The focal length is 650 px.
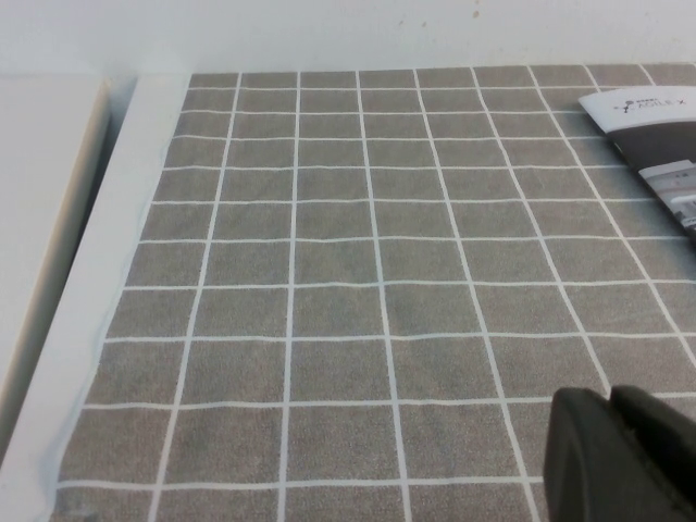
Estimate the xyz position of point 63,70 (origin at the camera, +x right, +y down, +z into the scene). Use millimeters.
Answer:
(-251, -179, 594)

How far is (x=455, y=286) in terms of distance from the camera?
38.5cm

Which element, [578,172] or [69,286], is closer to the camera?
[69,286]

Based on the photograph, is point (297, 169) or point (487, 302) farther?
point (297, 169)

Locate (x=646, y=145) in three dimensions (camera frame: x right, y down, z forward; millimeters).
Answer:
(223, -92, 488)

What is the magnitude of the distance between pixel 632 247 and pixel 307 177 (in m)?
0.222

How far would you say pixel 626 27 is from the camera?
0.607 m

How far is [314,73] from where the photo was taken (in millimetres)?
612

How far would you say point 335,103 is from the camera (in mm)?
566

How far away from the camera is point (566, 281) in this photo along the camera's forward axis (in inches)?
15.37

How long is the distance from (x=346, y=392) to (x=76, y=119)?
0.353 meters

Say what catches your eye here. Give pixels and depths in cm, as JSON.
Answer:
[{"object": "pale slab", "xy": [45, 218], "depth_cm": 43.0}]

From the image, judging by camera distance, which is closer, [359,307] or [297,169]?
[359,307]

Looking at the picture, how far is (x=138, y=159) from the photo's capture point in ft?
1.606

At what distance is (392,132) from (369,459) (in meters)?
0.307

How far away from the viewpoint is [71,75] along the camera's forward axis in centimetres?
59.5

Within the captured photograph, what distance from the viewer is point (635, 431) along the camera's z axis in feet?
0.307

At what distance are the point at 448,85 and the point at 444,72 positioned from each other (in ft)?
0.095
